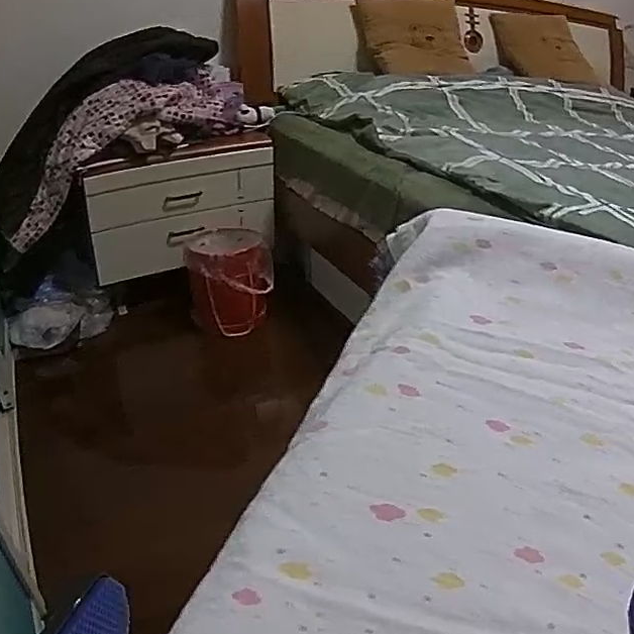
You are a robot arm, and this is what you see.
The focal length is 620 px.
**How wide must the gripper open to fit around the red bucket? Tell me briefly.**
Close to 0.24 m.

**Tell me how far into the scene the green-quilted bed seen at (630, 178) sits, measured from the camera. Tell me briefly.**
1.36 m from the camera.

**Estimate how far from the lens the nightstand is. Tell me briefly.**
Depth: 1.69 m.

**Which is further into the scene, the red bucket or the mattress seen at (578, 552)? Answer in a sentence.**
It would be the red bucket.

